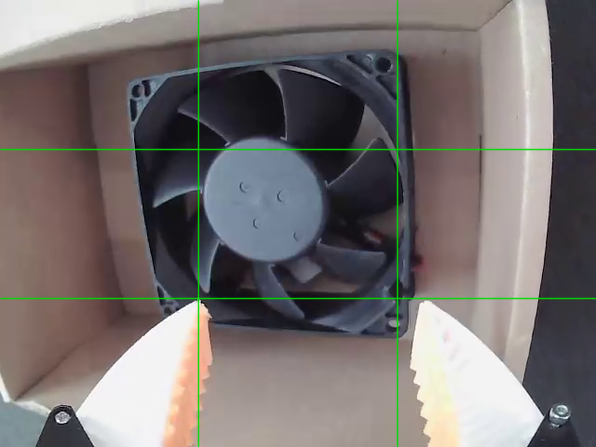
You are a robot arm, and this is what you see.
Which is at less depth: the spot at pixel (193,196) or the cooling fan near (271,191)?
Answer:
The cooling fan near (271,191).
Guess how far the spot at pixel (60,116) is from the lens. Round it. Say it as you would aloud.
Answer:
Eighteen centimetres.
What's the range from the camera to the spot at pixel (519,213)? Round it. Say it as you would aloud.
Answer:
Nine centimetres.
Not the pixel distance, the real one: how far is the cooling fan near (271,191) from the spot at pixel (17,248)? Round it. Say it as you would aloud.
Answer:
Ten centimetres.
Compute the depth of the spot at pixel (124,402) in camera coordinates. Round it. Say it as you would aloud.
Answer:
Ten centimetres.
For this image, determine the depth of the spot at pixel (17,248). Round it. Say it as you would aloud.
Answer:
Sixteen centimetres.
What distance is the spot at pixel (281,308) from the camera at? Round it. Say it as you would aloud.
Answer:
Nineteen centimetres.
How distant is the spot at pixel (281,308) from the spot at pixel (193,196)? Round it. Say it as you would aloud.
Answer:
Six centimetres.
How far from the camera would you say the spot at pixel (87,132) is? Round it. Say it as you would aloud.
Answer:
Twenty centimetres.
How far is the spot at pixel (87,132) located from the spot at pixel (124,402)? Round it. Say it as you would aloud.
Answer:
Fourteen centimetres.
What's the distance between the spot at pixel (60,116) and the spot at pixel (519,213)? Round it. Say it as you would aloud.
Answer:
Eighteen centimetres.
